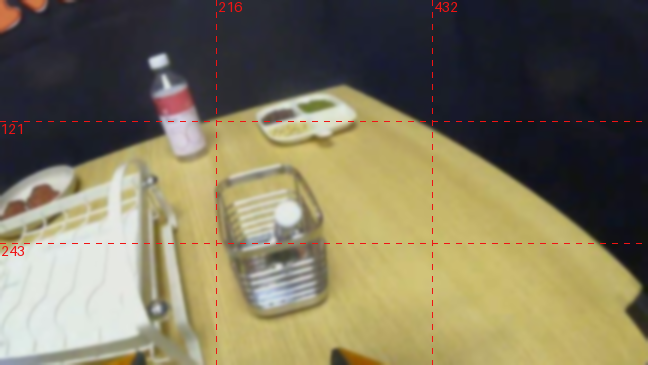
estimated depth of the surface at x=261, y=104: 30.5 inches.
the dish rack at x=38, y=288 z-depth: 11.6 inches.
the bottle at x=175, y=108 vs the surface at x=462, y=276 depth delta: 7.2 inches.
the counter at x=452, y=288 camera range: 11.1 inches.
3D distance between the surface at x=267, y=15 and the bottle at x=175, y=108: 14.0 inches.
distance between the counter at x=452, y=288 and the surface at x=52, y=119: 31.2 inches.
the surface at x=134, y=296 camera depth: 7.1 inches.
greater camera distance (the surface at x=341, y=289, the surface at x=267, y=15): The surface at x=267, y=15.
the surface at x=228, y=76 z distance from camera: 28.0 inches.
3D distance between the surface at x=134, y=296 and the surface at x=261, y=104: 25.8 inches.
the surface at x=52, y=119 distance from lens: 23.2 inches.
